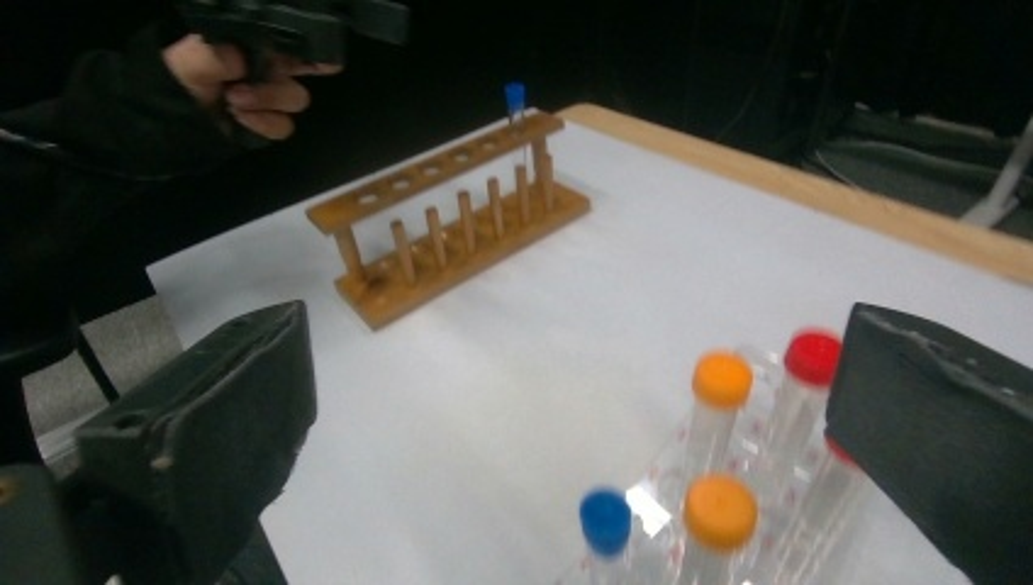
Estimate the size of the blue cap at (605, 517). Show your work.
Physical span ≈ 2.0 cm
Edge pixels: (605, 488), (605, 554)
Span in the image = 554 - 488 = 66 px
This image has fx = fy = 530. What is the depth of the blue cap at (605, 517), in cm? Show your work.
Depth = focal length · physical span / span in the image = 530 · 2.0 / 66 = 16.1 cm
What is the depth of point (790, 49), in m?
1.452
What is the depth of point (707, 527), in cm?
15.5
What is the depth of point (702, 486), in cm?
16.4
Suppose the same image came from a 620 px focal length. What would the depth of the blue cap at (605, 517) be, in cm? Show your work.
Depth = focal length · physical span / span in the image = 620 · 2.0 / 66 = 18.8 cm
